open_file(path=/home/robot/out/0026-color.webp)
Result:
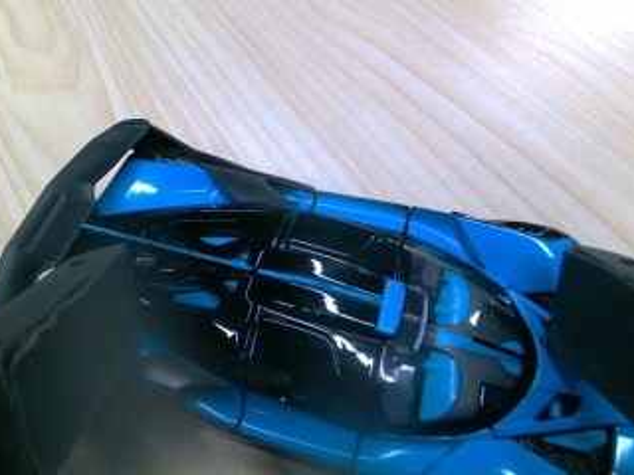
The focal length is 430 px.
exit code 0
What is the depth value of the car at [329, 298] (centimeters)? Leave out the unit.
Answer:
8.8
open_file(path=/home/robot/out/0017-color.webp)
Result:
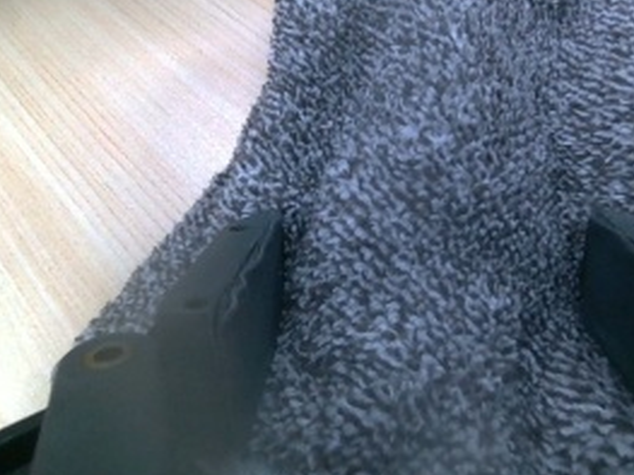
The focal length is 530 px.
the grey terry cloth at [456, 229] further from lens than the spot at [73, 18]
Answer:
no
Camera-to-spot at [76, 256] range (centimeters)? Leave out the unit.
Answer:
13.2
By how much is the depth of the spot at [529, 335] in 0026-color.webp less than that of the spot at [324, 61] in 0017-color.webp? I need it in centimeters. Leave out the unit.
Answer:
2.4
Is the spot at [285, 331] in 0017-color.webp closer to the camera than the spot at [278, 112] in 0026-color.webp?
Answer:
yes
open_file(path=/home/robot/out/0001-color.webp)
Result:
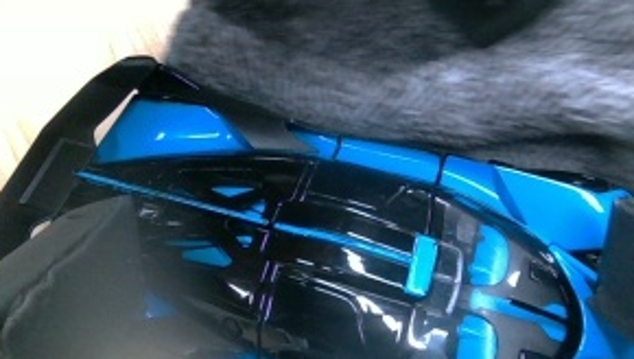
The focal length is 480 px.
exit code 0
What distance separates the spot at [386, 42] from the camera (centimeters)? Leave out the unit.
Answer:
10.6
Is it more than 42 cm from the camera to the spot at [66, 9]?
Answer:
no
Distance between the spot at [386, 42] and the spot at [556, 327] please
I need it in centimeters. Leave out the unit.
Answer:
6.8
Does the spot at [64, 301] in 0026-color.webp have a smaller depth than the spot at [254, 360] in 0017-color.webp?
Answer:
yes
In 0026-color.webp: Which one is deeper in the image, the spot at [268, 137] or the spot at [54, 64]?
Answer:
spot at [54, 64]
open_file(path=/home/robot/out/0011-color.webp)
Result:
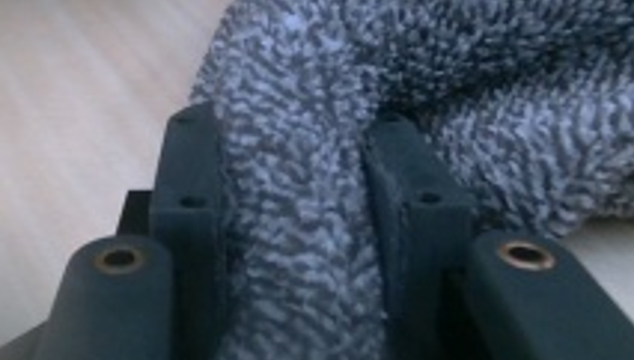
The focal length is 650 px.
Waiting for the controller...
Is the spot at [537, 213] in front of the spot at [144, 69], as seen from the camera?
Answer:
yes
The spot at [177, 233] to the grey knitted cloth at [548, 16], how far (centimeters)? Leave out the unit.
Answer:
5.7
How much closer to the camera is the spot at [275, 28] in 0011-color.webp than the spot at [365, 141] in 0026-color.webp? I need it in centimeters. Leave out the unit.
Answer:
5.8
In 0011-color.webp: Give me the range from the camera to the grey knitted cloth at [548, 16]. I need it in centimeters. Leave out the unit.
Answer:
9.0
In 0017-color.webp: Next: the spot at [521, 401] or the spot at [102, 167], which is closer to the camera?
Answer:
spot at [521, 401]
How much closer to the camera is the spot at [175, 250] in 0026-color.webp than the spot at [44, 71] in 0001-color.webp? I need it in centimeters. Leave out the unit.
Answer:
6.7
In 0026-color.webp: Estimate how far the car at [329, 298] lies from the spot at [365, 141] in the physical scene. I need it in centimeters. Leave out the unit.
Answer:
8.1
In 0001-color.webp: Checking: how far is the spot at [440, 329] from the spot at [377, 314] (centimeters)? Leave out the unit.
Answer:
1.2
